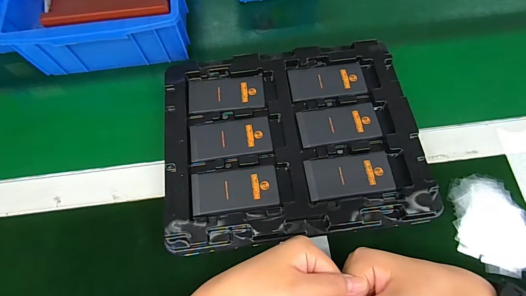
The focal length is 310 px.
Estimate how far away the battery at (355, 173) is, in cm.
32.8
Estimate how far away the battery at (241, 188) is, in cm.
32.5
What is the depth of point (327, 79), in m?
0.371
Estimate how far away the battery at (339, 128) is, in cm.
35.0
